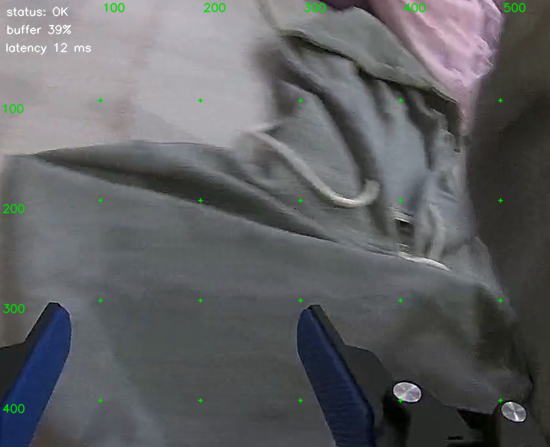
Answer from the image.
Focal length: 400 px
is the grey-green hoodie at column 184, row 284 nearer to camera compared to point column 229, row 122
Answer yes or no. Yes
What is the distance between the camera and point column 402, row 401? 78 mm
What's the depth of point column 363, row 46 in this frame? 422 mm
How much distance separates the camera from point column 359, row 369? 92 mm
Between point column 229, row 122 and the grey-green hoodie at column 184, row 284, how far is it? 139 mm
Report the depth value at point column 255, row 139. 302 mm
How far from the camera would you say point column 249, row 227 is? 248 mm
